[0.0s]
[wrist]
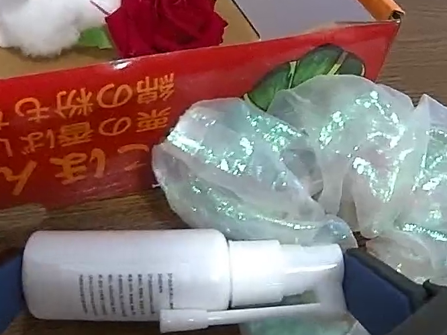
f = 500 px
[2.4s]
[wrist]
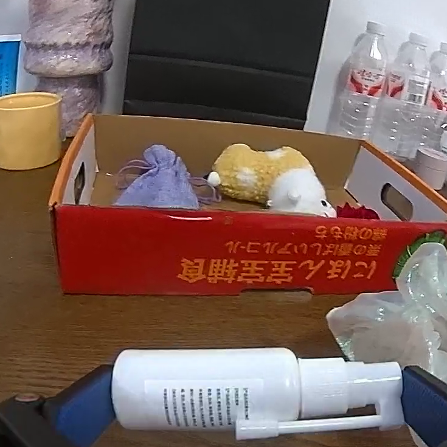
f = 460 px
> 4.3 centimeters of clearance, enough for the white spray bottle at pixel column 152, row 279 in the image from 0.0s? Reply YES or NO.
YES
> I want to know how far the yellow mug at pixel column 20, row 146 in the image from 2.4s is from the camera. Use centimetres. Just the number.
46.1
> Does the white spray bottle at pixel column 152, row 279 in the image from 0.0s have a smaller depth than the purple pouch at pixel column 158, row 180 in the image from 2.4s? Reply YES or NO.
YES
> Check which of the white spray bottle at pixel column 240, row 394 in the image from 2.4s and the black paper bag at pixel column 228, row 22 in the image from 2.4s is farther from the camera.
black paper bag
